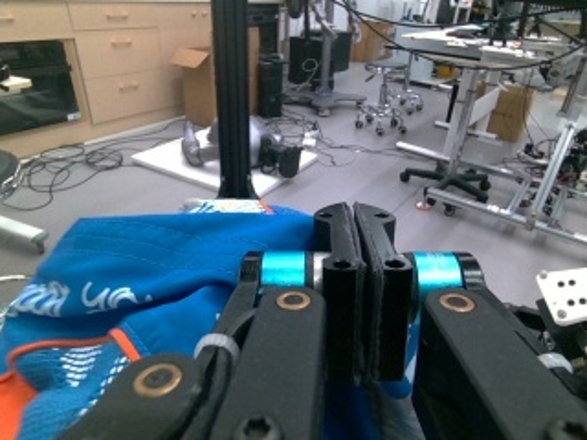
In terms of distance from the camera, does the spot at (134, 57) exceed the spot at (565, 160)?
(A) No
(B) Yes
B
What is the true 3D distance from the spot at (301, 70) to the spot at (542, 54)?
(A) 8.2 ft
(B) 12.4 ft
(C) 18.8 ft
A
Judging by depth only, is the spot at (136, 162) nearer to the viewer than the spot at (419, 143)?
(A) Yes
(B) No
A
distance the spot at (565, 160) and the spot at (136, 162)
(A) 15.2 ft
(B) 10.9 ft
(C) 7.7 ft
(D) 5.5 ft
C
